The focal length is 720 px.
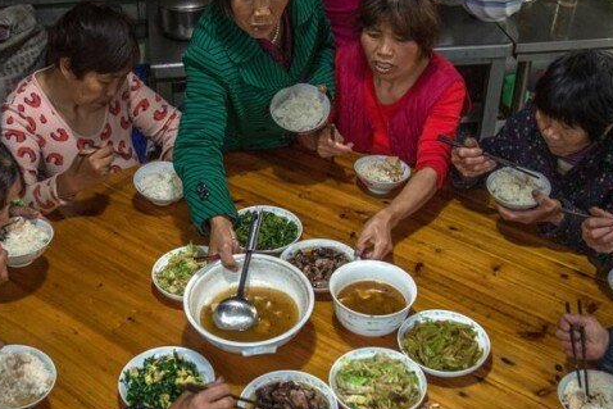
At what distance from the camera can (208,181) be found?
3199 mm

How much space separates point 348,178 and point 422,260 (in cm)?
69

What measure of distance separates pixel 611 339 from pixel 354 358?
904mm

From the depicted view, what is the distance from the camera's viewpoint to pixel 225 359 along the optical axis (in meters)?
2.61

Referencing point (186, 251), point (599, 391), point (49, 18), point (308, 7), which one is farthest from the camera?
point (49, 18)

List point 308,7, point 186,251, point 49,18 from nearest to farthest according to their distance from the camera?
point 186,251 → point 308,7 → point 49,18

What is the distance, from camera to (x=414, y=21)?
11.1 ft

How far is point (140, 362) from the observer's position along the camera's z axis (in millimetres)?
2523

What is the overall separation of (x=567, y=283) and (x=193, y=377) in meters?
1.60

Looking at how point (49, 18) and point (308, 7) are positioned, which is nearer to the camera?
point (308, 7)

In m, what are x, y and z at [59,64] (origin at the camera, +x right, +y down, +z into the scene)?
(-1.30, -0.73, 3.70)

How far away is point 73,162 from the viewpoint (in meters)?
3.56

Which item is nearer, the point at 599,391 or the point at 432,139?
the point at 599,391

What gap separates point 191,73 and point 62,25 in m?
0.72

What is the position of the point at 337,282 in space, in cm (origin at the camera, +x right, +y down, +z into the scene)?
(12, 31, 285)

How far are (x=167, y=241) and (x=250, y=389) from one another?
100cm

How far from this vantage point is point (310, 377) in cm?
244

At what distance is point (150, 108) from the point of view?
4.17 m

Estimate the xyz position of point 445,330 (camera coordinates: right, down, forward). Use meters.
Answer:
(0.52, 0.47, 2.71)

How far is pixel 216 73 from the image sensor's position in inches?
139

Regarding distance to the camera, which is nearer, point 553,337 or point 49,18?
point 553,337

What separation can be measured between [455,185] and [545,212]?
1.64ft

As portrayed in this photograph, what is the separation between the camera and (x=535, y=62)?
602 cm
